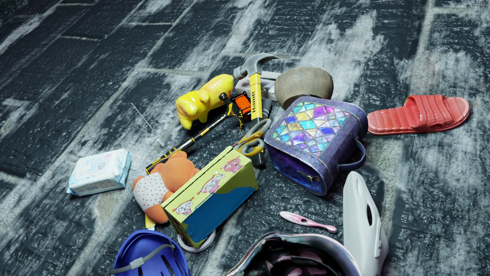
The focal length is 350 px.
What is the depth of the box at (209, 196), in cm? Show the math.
Edges: (174, 230), (251, 162)
Actual span ≈ 23.9 cm
Span in the image = √((251 - 174)² + (230 - 162)²) = 103 px
Depth = focal length × actual span / span in the image = 350 × 23.9 / 103 = 81.2 cm
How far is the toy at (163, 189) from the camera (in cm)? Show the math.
Edges: (141, 208), (199, 169)
Actual span ≈ 18.2 cm
Span in the image = √((199 - 141)² + (208 - 169)²) = 70 px
Depth = focal length × actual span / span in the image = 350 × 18.2 / 70 = 91.0 cm
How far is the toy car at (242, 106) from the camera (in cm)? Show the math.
Edges: (236, 95), (250, 120)
Actual span ≈ 8.6 cm
Span in the image = √((250 - 236)² + (120 - 95)²) = 29 px
Depth = focal length × actual span / span in the image = 350 × 8.6 / 29 = 103.8 cm
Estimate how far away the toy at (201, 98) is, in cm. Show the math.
Edges: (177, 115), (233, 83)
Actual span ≈ 19.5 cm
Span in the image = √((233 - 177)² + (115 - 83)²) = 64 px
Depth = focal length × actual span / span in the image = 350 × 19.5 / 64 = 106.6 cm
